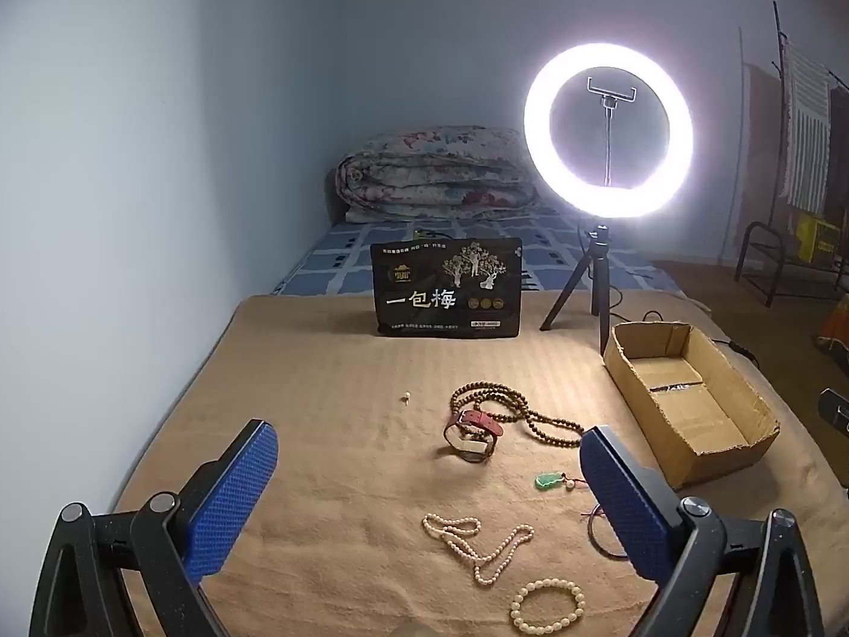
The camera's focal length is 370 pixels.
If the tiny bead @ (406, 397) were mistakenly moved to exactly where the green pendant is, would it shift to the left or right?

right

Seen from the camera, does reaching the tiny bead @ (406, 397) from its left put the hand between the green pendant and the tiny bead @ (406, 397)?

no

